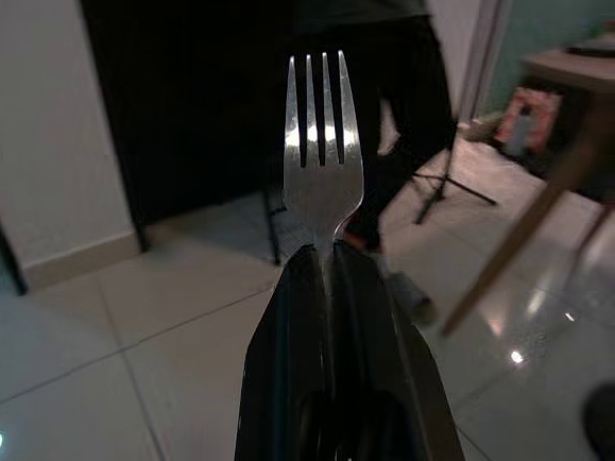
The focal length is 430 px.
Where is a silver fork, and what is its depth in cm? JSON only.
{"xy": [323, 194], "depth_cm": 11.4}
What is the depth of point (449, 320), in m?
1.028
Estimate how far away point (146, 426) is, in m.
0.885
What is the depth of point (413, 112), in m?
0.982
